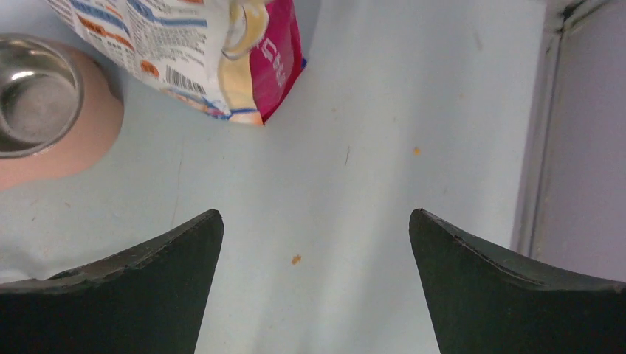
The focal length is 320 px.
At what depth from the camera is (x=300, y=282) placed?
389mm

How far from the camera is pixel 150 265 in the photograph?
8.7 cm

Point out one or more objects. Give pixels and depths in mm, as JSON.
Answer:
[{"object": "metal rail", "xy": [542, 147], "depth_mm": 467}]

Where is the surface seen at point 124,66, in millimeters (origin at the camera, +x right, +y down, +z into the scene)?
(-197, -114, 325)

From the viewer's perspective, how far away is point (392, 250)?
16.06 inches

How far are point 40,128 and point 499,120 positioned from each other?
23.13 inches

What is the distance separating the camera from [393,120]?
430mm

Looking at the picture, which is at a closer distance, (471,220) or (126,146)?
(126,146)

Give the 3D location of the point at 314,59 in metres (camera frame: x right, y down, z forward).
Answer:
(-0.001, -0.159, 0.427)

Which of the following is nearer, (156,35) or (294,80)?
(156,35)

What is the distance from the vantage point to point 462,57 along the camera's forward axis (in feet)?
1.494

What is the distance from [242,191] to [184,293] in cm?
29.0

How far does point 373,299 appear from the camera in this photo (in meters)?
0.397

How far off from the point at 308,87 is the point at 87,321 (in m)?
0.389

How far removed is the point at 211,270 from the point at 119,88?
0.354m

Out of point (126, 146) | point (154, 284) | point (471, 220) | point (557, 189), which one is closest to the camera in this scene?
point (154, 284)

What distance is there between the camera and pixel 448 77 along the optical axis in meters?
0.449

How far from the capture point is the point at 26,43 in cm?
33.8
